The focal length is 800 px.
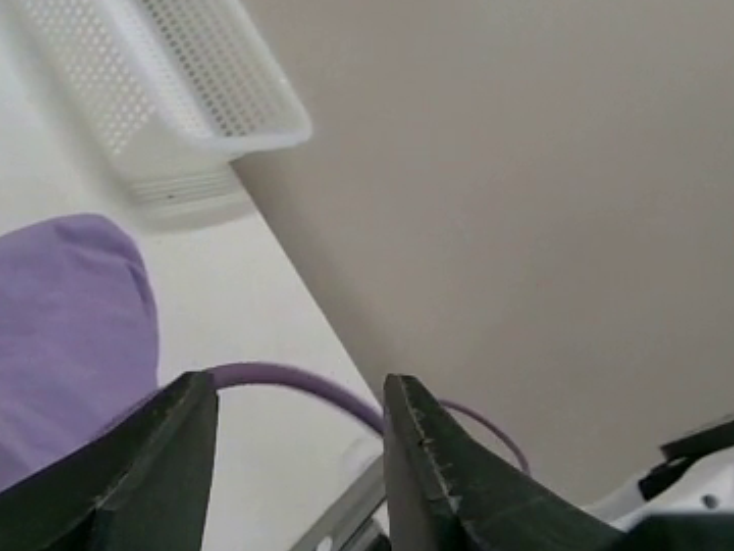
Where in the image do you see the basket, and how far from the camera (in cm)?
[147,27], 93.5 cm

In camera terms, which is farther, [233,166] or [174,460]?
[233,166]

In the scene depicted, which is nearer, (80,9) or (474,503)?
(474,503)

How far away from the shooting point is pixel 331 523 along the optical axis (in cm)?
74.5

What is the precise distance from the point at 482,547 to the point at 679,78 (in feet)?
2.57

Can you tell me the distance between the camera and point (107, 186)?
0.73 metres

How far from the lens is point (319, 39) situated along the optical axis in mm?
911

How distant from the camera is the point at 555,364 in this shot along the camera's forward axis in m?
0.86

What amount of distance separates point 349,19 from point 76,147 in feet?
1.12

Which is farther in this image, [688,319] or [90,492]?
[688,319]

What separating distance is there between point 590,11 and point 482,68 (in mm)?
117

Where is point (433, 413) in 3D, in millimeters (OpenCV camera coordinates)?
(10, 21, 119)

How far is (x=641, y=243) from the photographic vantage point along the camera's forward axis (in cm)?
80.8

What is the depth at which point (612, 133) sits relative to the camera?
2.629ft

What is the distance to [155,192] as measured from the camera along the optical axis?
2.581ft

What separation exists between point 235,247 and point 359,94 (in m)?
0.22

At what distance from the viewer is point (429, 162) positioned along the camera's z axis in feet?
2.89

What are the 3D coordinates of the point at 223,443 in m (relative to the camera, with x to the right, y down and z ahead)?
(-0.124, 0.145, 0.681)
